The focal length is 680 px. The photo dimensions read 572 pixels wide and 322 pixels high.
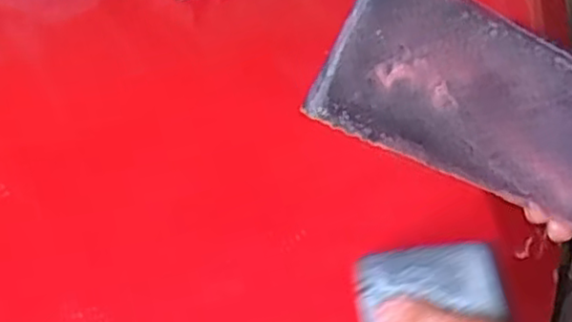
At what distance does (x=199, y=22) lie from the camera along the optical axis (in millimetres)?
512

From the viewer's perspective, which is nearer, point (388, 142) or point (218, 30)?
point (388, 142)

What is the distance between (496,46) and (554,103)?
4.6 cm

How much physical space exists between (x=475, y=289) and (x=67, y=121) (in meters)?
0.289

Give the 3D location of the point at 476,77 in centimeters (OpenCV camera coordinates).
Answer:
(9.5, -4.2, 34.4)

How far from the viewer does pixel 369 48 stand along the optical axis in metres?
0.330

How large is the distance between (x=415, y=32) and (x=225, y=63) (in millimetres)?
233

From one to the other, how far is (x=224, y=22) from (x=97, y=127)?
5.14 inches

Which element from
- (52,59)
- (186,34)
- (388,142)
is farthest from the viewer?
(186,34)

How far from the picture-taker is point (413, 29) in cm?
33.0

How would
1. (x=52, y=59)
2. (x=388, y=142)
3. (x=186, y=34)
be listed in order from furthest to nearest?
(x=186, y=34) > (x=52, y=59) > (x=388, y=142)

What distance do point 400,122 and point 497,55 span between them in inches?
2.26

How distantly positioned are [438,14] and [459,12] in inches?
0.41

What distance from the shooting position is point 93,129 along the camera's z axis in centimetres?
46.4

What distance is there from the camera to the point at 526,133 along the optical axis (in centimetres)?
35.9

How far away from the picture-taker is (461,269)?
316 millimetres

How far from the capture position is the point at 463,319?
11.57 inches

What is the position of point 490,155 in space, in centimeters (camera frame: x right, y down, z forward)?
(10.6, -0.4, 35.9)

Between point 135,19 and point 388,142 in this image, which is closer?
point 388,142

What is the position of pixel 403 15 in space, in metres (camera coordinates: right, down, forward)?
(0.056, -0.070, 0.327)

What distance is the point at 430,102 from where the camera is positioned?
344 mm

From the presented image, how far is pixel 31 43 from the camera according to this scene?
1.507 ft
